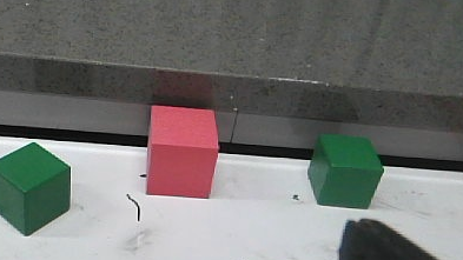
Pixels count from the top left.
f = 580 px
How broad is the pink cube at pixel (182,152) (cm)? Maybe 6.0 centimeters.
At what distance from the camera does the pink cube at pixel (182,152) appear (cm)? The depth is 50.1 centimeters.
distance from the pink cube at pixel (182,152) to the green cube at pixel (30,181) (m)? ~0.131 meters
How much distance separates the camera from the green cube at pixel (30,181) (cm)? I'd estimate 45.8 centimeters.
